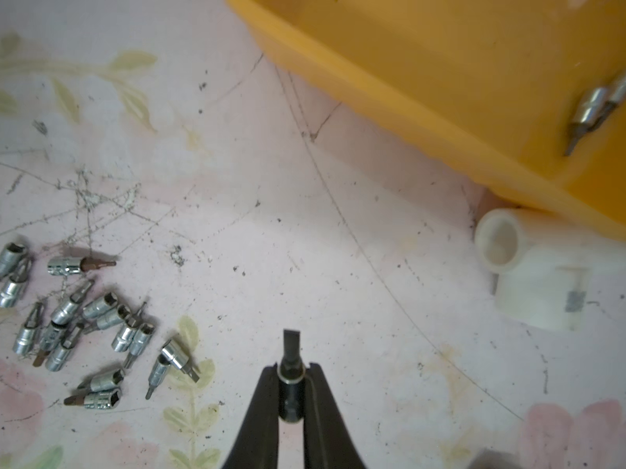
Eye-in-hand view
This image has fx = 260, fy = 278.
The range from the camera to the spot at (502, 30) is 15.4 cm.
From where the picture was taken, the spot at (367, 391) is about 19.2 cm away.
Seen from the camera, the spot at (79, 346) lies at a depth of 17.0 cm.
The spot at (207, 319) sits 17.4 cm from the camera.
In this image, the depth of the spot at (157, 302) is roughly 17.0 cm.
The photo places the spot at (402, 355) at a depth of 18.9 cm.
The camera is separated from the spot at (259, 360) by 18.2 cm.
